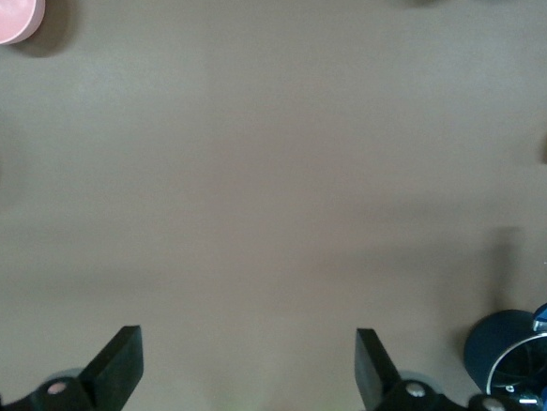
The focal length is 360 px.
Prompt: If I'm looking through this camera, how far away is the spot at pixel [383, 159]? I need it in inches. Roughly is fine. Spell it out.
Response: Twenty-two inches.

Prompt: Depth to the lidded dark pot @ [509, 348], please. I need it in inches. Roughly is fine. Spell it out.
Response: Twenty-one inches.

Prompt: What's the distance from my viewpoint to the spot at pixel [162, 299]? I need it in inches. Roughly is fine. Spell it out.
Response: Twenty-four inches.

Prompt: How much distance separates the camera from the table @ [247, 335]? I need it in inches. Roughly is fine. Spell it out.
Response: Twenty-four inches.

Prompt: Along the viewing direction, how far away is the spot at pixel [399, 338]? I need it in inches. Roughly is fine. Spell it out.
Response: Twenty-five inches.

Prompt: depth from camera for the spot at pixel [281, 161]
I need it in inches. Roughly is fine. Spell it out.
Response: Twenty-two inches.

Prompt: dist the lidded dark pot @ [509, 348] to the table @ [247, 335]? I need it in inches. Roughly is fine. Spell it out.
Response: Sixteen inches.

